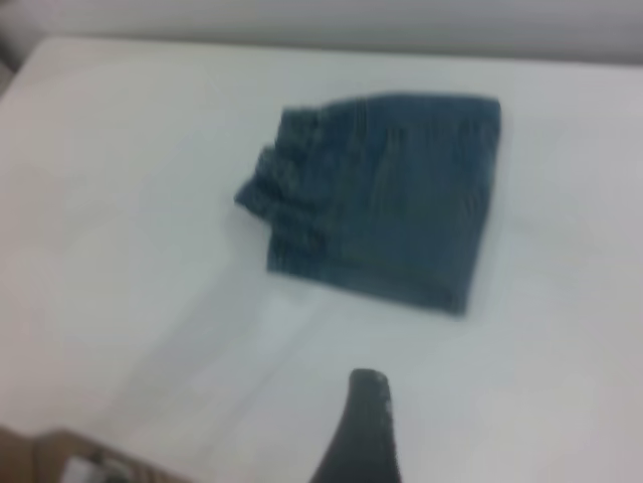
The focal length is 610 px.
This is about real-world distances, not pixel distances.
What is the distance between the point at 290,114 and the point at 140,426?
0.411 m

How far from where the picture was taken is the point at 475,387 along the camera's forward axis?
1.930 ft

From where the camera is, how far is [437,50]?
83.2cm

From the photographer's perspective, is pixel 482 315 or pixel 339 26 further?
pixel 339 26

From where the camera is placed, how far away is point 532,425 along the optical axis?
0.558 metres

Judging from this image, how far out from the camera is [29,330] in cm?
80.1

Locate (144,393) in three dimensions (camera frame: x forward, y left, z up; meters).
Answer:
(0.702, 0.196, -0.168)

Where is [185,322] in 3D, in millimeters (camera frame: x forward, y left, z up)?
(726, 155, -90)

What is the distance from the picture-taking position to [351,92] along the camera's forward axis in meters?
0.804

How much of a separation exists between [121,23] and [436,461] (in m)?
0.819

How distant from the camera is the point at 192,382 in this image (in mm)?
688

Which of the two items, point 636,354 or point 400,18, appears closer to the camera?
point 636,354

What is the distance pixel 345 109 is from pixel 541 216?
0.267m

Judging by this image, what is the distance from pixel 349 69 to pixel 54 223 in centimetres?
46.6

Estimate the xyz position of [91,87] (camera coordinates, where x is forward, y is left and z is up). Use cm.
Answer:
(99.0, 36.0, 25.7)

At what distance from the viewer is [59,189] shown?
90.5 cm

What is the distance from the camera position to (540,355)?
0.580 metres

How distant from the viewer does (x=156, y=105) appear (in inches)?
36.22

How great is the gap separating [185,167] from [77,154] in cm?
20.1

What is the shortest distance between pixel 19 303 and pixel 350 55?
55.7 centimetres

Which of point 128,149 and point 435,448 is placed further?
point 128,149
